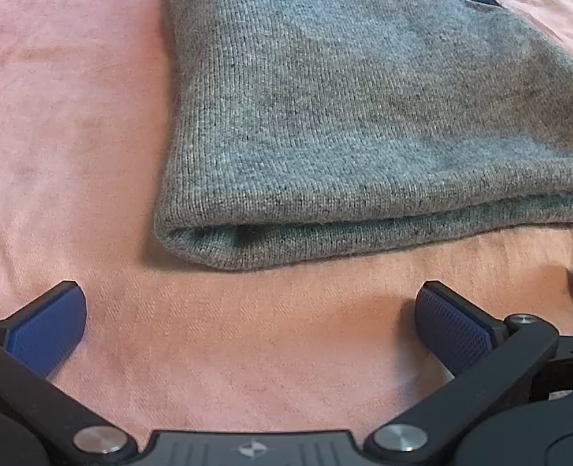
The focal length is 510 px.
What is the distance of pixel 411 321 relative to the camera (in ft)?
0.48

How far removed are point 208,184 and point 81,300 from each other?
0.05 metres

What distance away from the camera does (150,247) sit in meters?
0.16

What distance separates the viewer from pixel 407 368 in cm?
13.7

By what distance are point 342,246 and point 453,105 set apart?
7.6 cm

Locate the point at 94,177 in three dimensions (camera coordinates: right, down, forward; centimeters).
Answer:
(-7.0, -1.9, 17.7)

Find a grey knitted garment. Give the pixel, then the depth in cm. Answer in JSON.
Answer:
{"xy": [368, 101], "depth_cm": 18.4}

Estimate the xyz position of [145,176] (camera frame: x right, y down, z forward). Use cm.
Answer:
(-5.1, -2.0, 18.0)

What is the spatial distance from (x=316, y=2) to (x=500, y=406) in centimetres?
18.9

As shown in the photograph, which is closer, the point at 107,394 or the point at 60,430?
the point at 60,430

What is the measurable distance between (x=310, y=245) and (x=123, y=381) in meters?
0.07

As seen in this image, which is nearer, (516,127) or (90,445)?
(90,445)

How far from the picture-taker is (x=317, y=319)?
0.15m

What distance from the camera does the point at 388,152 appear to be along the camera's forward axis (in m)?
0.17

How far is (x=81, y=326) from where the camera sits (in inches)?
5.22

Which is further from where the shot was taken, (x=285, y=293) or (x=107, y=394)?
(x=285, y=293)

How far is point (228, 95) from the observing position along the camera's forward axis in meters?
0.17

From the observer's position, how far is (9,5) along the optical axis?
0.933 feet
